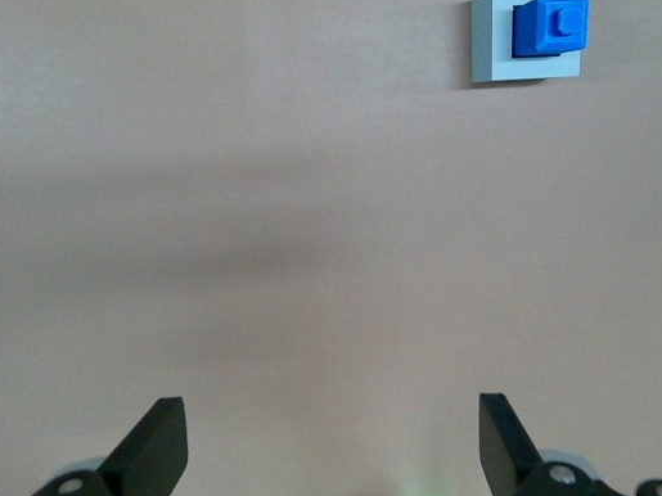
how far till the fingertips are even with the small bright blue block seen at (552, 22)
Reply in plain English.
Along the gripper's pointing direction, the small bright blue block seen at (552, 22) lies ahead of the fingertips by 31 cm.
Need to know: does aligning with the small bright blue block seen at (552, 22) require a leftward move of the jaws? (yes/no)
No.
